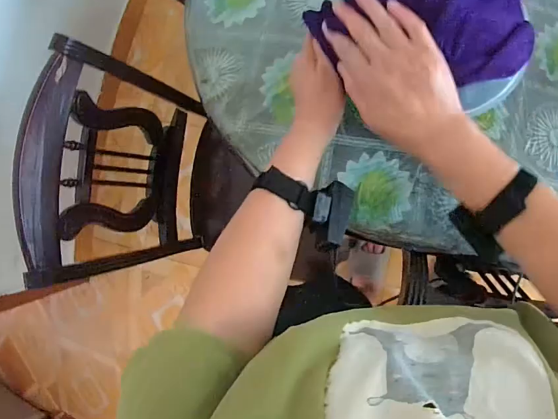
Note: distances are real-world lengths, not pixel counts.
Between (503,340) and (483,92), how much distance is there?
313 mm

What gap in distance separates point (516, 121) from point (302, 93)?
1.163 ft

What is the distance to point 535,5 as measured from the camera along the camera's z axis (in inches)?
20.44

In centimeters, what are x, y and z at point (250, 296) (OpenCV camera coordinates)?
(-2.8, 7.8, 36.7)

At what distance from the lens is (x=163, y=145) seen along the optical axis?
94.2 cm

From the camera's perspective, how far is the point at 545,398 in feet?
0.609

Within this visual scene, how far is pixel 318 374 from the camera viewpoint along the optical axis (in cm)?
24.7

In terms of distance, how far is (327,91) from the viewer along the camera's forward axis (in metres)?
0.418

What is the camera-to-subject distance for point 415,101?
0.351m

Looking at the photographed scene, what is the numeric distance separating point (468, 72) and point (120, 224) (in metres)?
0.812

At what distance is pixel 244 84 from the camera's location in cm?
63.0

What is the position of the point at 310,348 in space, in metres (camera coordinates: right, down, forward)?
(0.019, 0.098, 0.280)

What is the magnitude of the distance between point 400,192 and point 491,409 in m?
0.413

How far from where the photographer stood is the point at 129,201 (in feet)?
4.970

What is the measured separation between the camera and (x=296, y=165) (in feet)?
1.330

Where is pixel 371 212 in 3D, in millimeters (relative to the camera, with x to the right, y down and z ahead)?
(137, 4, 592)
